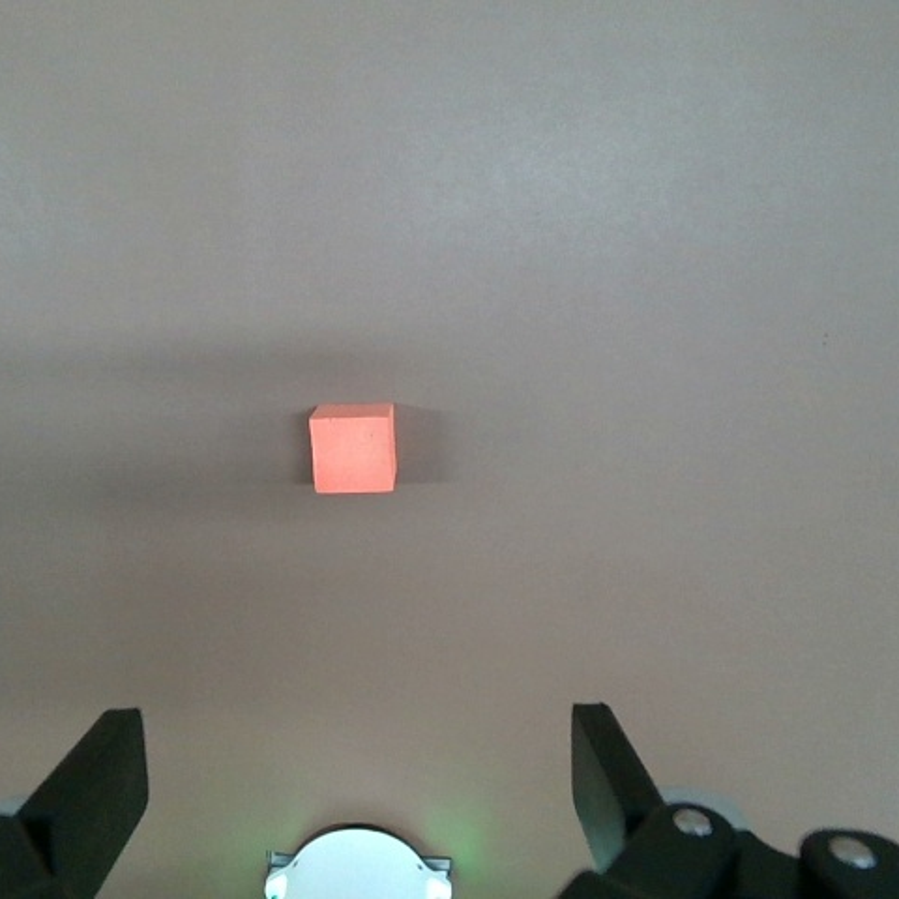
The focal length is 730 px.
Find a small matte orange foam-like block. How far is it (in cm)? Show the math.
Pixel: (354, 459)
Edges: (351, 406), (354, 492)
Apparent size = √((354 - 351)² + (492 - 406)²) = 86 px
Actual size ≈ 6.7 cm
Depth = focal length · actual size / apparent size = 730 · 6.7 / 86 = 56.9 cm
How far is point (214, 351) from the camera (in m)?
0.598
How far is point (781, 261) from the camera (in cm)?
56.4
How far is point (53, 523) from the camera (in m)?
0.644
